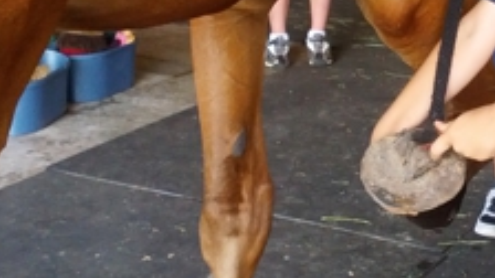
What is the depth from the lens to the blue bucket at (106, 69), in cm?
418.4
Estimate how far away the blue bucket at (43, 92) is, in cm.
385.9
